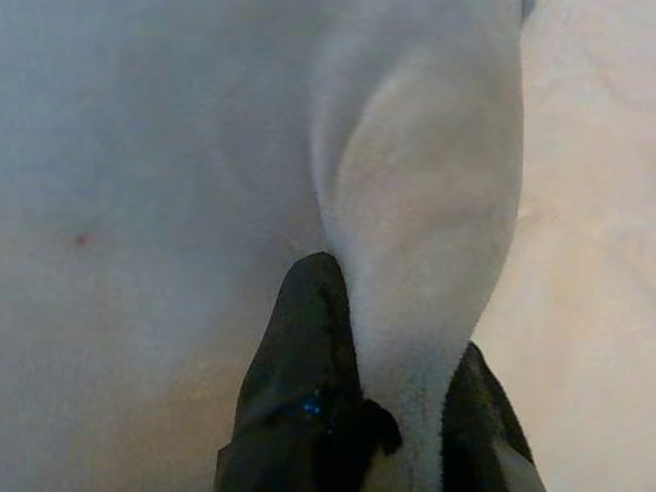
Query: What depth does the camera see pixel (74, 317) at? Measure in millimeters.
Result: 95
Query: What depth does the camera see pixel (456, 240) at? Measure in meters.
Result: 0.070
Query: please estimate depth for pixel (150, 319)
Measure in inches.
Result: 3.8
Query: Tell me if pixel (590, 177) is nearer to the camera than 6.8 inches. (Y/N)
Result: N
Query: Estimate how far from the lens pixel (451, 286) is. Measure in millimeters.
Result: 68
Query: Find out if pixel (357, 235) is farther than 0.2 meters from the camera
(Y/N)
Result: N
